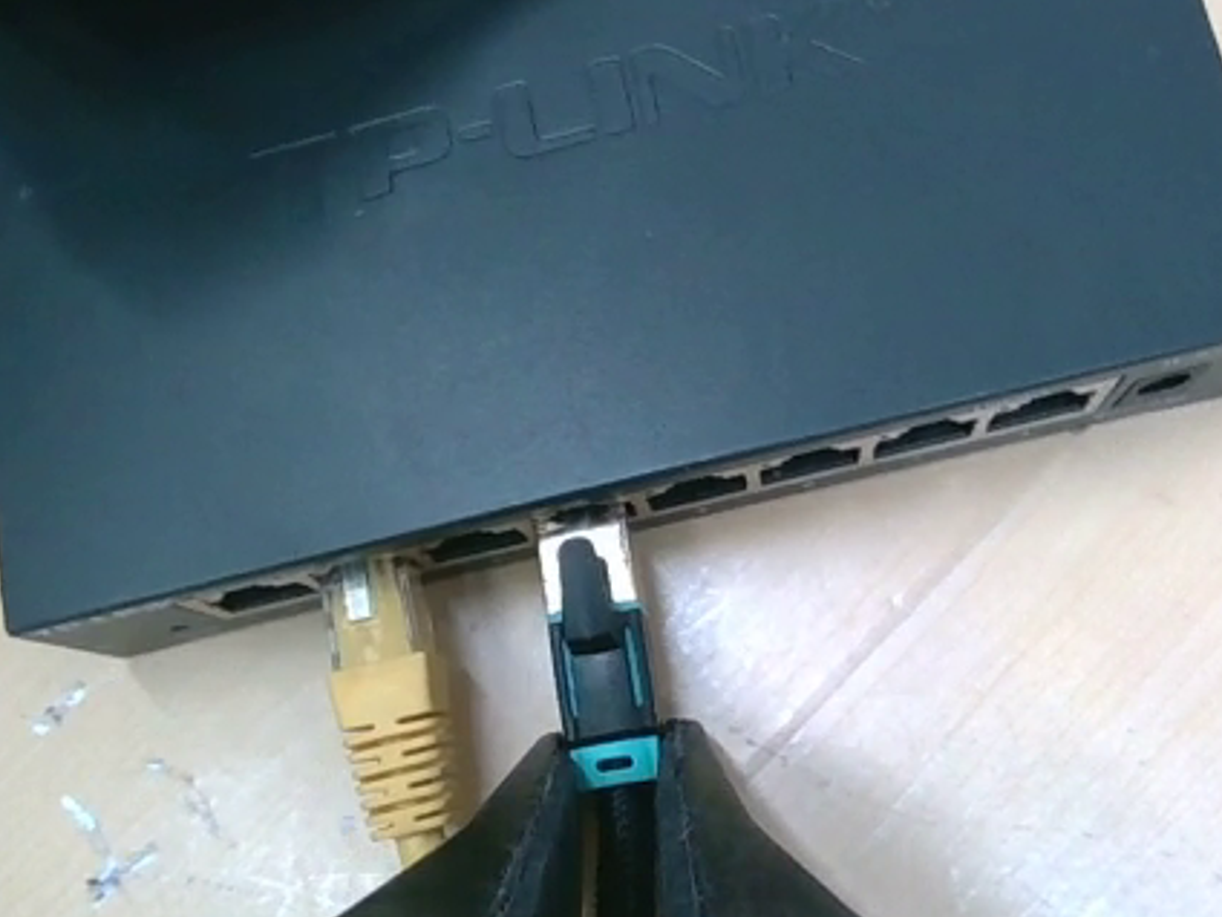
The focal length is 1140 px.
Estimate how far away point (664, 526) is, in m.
0.151
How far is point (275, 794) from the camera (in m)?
0.152
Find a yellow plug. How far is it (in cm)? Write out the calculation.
Location: (387, 684)
Opposite edges: (338, 724), (447, 697)
Apparent span = √((447 − 338)² + (724 − 697)²) = 112 px
Actual span ≈ 1.3 cm
Distance from the camera = focal length × actual span / apparent span = 1140 × 1.3 / 112 = 13.2 cm
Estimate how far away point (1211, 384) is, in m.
0.135
